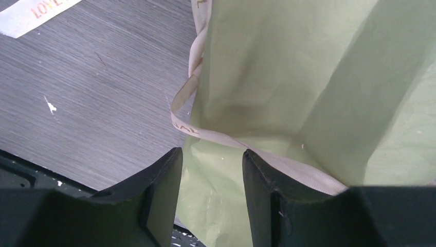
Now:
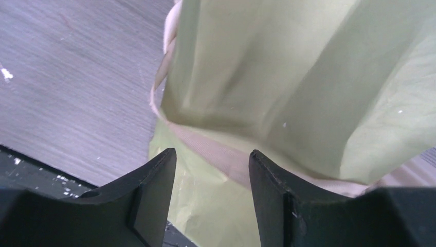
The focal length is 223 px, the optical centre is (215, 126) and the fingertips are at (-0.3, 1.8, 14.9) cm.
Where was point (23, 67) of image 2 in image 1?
[65, 100]
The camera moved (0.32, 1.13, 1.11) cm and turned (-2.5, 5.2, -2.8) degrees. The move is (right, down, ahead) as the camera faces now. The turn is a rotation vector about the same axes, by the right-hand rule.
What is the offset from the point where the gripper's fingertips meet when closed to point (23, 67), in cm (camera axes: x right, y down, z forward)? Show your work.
In image 1: (65, 100)
Lens distortion: small
Without the rotation = (65, 100) rotated by (2.5, -5.2, 2.8) degrees = (34, 80)
Disparity in y = 80 − 67 = 13 px
Pixels from centre = 80 − 126 = -46 px
Depth = (focal length × move down − pixels from centre × move ahead) / disparity = (223 × 1.13 − (-46) × 1.11) / 13 = (251.99 − (-51.06)) / 13 = 303.05 / 13 = 23.3 cm
Right of the camera ≈ -20.3 cm
Down from the camera ≈ -6.3 cm
Offset = (right, down, depth) − fingertips = (-20.3, -6.3, 23.3) − (-0.3, 1.8, 14.9) = (-20.0, -8.1, 8.4) cm
Between the fingers? no
